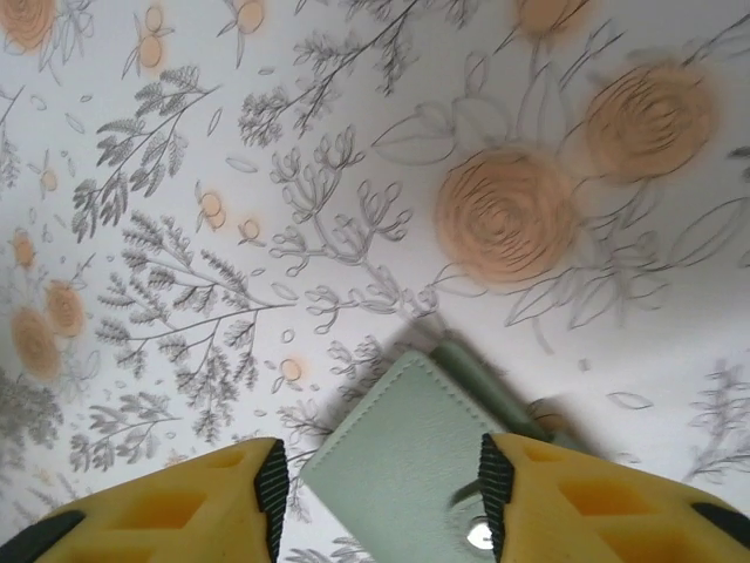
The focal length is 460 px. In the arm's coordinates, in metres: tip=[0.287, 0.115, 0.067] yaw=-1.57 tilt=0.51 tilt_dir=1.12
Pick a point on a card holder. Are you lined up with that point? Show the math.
Card holder: pixel (404, 463)
Where the gripper would land: (456, 366)
Gap right in the picture ≈ -0.014 m
Gap up in the picture ≈ -0.033 m
Picture right, in the arm's axes = (cos(yaw), sin(yaw)) = (cos(-1.57), sin(-1.57)) = (0.001, -1.000)
Picture up, in the arm's axes = (-sin(yaw), cos(yaw)) = (1.000, 0.001)
Move = gap right × picture right + gap up × picture up = -0.014 × (0.001, -1.000) + (-0.033) × (1.000, 0.001) = (-0.033, 0.014) m
Goal = tip + move = (0.287, 0.115) + (-0.033, 0.014) = (0.254, 0.129) m
Length of the move = √((-0.033)² + 0.014²) = 0.036 m
Lined up (within 0.02 m)? 0.036 ≥ 0.02, so no
